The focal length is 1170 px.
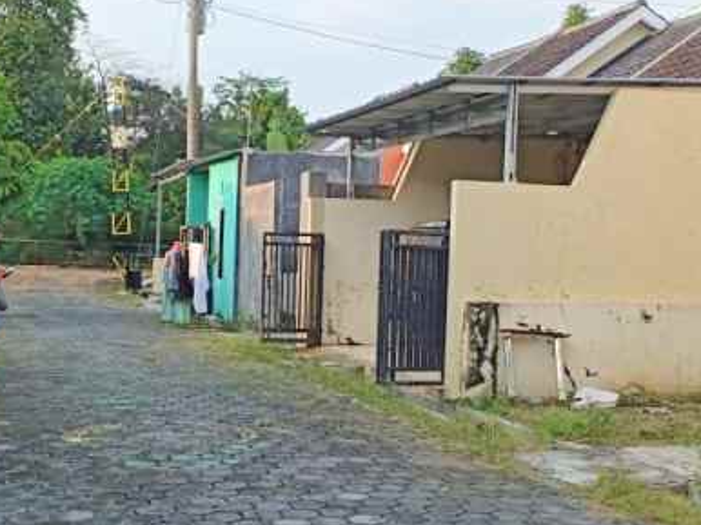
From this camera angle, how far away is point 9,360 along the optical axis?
14022 mm

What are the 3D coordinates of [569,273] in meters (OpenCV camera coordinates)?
(2.15, 0.10, 11.59)

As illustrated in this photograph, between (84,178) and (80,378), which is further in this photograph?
(84,178)

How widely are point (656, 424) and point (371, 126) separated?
6863 millimetres

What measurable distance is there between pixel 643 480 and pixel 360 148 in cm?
1035

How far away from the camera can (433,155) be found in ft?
53.3

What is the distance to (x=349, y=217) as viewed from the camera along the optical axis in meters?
17.1

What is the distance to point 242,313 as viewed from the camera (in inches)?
822

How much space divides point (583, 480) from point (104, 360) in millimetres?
7839

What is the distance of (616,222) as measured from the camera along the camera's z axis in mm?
11685

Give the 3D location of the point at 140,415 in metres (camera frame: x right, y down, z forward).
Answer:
(-1.82, 1.32, 10.17)

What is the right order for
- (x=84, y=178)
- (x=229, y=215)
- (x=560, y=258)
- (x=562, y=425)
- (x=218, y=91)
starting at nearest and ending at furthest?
(x=562, y=425)
(x=560, y=258)
(x=229, y=215)
(x=84, y=178)
(x=218, y=91)

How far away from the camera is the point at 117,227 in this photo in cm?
3601

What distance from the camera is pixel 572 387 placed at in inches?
445

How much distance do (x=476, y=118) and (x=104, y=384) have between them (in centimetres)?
499

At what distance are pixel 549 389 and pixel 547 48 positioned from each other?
14750 mm

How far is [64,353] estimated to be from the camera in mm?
15108

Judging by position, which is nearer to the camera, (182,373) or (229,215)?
(182,373)

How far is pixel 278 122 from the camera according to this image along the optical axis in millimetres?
39961

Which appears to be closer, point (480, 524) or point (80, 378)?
point (480, 524)

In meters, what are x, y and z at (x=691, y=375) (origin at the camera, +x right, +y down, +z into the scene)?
(3.40, 1.12, 11.84)

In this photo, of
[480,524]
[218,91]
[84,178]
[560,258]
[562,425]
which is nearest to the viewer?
[480,524]

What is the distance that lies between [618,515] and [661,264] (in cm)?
513
